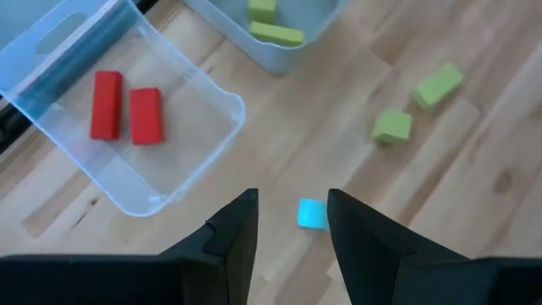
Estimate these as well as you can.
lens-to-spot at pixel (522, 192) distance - 337 millimeters
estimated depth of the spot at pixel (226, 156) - 319 millimeters
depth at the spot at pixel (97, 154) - 309 millimeters
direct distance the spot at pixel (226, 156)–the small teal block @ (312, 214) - 118 millimeters
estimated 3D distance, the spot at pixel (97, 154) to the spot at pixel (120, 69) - 104 millimeters
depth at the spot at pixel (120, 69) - 324 millimeters
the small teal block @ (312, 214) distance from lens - 302 millimeters
